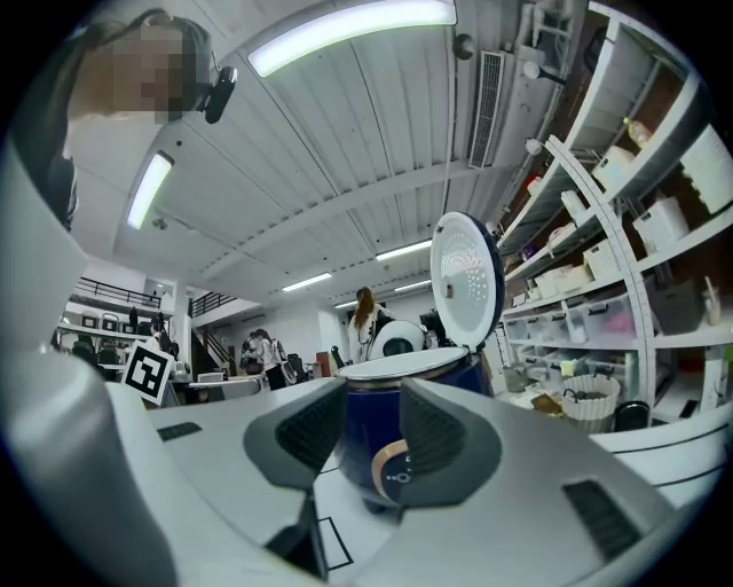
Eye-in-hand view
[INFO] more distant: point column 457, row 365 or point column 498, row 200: Point column 498, row 200
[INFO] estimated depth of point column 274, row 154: 1.30 meters
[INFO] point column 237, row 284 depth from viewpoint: 3.49 meters
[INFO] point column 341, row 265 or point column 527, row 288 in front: Point column 527, row 288
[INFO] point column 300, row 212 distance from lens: 2.16 meters
